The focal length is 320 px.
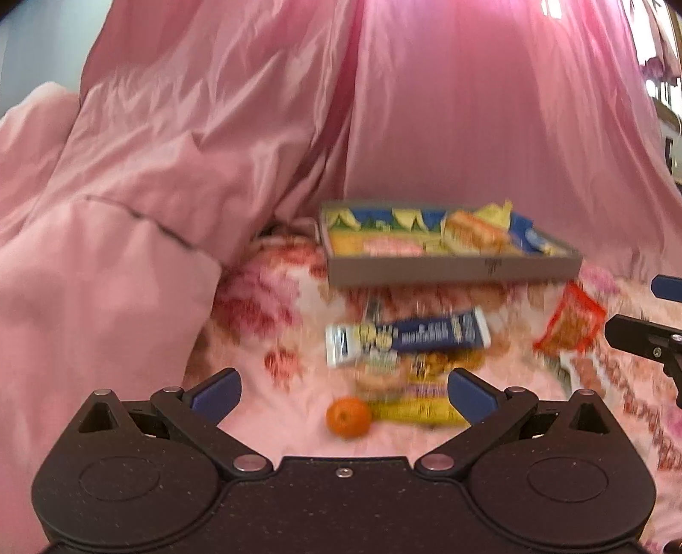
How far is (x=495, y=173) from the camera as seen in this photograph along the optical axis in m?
0.604

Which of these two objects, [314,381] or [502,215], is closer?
[314,381]

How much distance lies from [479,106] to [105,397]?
709 mm

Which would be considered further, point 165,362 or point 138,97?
point 138,97

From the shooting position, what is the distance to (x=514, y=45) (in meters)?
0.498

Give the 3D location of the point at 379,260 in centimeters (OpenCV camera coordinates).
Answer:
(3.8, -1.6, 31.1)

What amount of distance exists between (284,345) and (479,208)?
45.0cm

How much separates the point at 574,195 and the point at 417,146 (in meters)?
0.414

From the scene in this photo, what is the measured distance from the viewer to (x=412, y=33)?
430 millimetres

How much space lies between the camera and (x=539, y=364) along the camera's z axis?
0.308m

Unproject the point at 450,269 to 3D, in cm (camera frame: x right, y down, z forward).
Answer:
(11.5, -0.8, 32.4)

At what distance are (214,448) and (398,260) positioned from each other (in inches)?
10.73

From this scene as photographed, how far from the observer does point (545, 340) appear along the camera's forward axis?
0.329 m

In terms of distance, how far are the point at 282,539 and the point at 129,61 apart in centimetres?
78.4

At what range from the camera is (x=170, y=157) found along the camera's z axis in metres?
0.312

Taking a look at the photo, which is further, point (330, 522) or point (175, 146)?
point (175, 146)

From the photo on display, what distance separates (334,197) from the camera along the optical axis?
22.28 inches

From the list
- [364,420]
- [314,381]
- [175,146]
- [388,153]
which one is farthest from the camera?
[388,153]

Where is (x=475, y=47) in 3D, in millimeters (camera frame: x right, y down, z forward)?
(273, -479, 488)

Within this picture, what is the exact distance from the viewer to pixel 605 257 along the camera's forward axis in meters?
0.529

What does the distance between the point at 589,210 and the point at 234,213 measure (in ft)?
2.480

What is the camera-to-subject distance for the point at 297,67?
0.511 m

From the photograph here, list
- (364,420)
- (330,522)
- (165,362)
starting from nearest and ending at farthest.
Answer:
(330,522), (165,362), (364,420)
